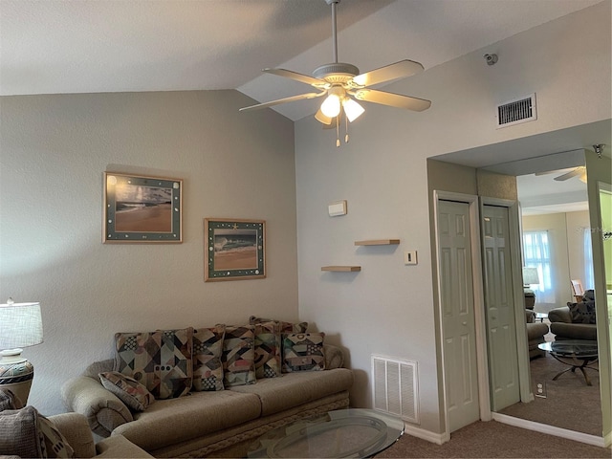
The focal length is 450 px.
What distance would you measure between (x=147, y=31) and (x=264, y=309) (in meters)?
2.74

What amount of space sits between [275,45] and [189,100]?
1.16 m

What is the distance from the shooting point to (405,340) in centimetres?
378

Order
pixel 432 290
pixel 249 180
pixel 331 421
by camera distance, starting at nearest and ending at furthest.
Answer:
pixel 331 421, pixel 432 290, pixel 249 180

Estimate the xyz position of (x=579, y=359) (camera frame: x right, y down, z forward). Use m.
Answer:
(2.10, 0.99, 3.45)

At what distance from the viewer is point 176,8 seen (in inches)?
99.0

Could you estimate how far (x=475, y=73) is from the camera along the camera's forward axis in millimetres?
3350

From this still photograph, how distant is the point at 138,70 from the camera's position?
10.9ft

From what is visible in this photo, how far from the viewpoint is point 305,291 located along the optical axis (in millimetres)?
4727

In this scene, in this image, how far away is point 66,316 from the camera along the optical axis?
3344 millimetres

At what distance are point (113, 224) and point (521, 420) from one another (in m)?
3.72

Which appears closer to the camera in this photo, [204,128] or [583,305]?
[583,305]

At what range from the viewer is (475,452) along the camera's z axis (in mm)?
3316

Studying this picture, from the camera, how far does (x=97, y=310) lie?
11.5ft

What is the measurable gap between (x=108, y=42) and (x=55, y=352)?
219 centimetres

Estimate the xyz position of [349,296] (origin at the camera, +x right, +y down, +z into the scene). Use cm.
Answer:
(41, 64, 426)

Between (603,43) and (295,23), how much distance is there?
6.28ft

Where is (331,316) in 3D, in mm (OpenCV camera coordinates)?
(250, 853, 4430)

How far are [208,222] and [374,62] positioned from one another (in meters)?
2.01

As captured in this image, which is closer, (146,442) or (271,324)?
(146,442)

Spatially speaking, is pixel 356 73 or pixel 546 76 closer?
pixel 356 73

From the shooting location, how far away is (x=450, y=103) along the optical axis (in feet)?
11.5

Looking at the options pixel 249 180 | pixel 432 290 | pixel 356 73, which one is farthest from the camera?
pixel 249 180
